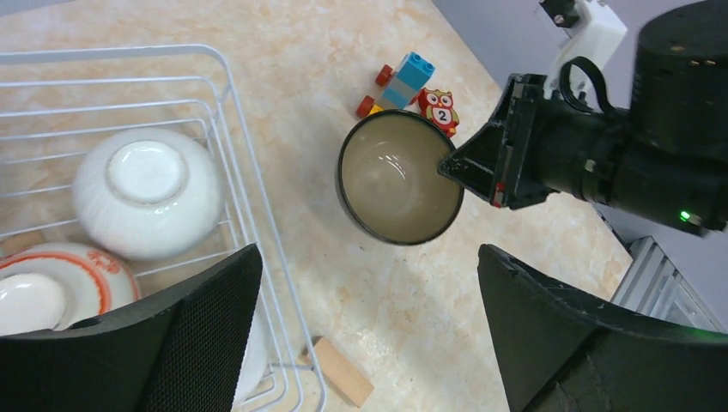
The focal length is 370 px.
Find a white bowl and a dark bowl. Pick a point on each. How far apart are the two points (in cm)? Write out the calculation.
White bowl: at (147, 193), depth ≈ 27.8 cm
Dark bowl: at (400, 175), depth ≈ 38.2 cm
Difference in the image plane ≈ 20.1 cm
Depth difference = 38.2 - 27.8 = 10.4 cm
Distance = √(difference in the image plane² + depth difference²) = √(20.1² + 10.4²) = 22.6 cm
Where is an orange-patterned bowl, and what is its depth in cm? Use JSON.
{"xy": [81, 275], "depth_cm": 26.2}
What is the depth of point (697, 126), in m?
0.17
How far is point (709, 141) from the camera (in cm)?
17.5
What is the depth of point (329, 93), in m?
0.48
